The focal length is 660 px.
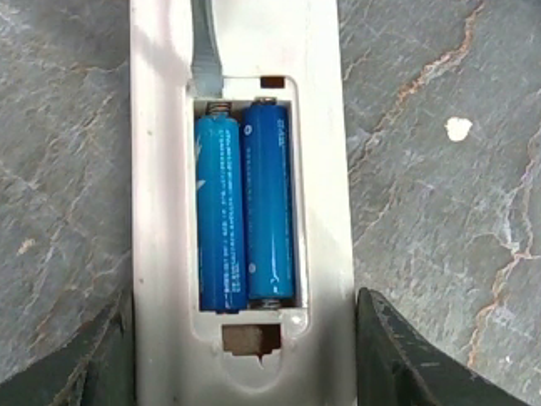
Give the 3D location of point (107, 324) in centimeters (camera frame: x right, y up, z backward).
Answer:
(-3.1, -2.3, -12.2)

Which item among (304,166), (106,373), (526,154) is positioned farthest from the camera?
(526,154)

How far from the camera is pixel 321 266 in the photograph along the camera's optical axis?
0.14 m

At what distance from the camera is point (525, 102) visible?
17.7 cm

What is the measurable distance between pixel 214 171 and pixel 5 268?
2.14 inches

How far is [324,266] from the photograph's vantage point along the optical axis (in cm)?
14.5

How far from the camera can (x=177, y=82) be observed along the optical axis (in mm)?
147

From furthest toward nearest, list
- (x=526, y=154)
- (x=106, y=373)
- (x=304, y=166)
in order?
(x=526, y=154)
(x=304, y=166)
(x=106, y=373)

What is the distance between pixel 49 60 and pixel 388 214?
3.65 inches

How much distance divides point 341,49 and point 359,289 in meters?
0.06

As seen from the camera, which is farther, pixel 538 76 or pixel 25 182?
pixel 538 76

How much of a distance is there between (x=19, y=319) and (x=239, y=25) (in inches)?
3.31

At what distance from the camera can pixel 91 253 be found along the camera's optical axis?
15.4cm

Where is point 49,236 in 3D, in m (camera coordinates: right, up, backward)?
(-0.052, -0.008, -0.153)

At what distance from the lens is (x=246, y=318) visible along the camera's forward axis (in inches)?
5.50

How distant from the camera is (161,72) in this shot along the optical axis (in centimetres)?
14.8

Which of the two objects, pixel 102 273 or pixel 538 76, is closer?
pixel 102 273

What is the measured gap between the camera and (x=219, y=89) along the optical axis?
14.6 centimetres

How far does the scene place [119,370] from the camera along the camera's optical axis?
0.11 m

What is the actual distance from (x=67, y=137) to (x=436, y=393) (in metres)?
0.11

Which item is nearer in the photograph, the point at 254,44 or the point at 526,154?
the point at 254,44

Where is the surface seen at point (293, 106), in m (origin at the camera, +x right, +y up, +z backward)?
(0.005, 0.022, -0.149)

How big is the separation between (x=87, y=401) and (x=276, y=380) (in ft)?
0.19
